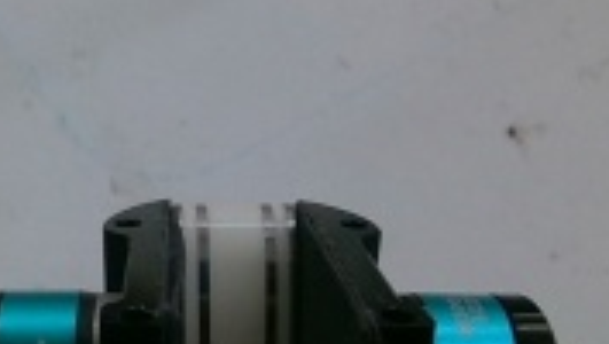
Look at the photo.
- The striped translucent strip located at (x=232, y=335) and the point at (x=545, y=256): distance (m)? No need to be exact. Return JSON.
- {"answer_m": 0.15}
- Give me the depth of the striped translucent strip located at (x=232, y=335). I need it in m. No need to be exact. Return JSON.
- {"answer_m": 0.10}
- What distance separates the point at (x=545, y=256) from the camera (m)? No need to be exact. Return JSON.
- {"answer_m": 0.22}
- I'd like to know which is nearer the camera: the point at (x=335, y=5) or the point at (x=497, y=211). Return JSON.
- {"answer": "point at (x=497, y=211)"}
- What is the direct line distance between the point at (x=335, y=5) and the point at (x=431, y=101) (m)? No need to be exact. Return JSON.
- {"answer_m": 0.05}
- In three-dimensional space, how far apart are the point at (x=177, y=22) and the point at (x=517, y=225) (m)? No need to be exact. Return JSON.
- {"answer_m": 0.13}
